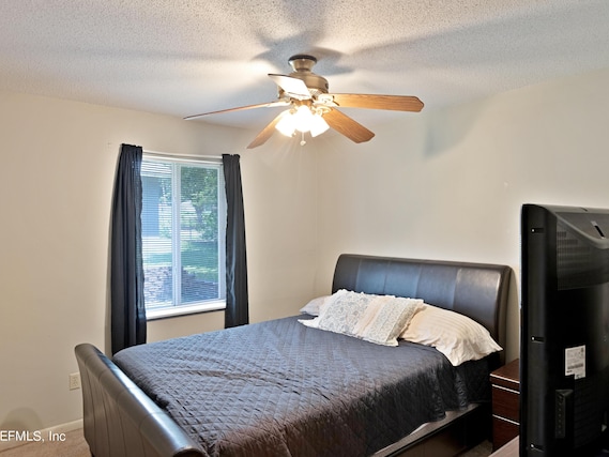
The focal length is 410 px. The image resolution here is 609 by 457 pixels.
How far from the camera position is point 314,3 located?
5.66 ft

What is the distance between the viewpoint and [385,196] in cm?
383

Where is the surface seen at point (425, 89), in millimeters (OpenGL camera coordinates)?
(835, 963, -2873)

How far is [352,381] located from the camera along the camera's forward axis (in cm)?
216

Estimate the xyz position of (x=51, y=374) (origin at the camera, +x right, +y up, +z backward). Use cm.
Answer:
(-183, -106, -292)

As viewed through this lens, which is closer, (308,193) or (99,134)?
(99,134)

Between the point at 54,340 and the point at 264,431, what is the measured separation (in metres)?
2.07

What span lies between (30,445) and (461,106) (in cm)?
402

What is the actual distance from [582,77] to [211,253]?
3.11 m

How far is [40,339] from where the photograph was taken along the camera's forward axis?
286 centimetres

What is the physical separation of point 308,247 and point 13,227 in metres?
2.66

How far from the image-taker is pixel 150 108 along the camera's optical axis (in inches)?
127

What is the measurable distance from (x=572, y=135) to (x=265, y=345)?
2.44 m

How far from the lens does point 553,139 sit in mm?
2817

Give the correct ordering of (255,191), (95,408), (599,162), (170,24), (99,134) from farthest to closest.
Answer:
(255,191)
(99,134)
(599,162)
(95,408)
(170,24)

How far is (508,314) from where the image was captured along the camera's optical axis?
3010mm

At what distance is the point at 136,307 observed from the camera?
3.20 meters

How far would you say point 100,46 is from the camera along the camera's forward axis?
2.08 m

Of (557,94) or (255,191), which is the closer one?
(557,94)

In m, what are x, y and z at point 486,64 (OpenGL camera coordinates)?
(1.07, 0.97, -2.46)

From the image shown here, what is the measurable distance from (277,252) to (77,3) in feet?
9.34

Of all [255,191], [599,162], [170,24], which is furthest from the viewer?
[255,191]

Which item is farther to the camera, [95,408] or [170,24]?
[95,408]
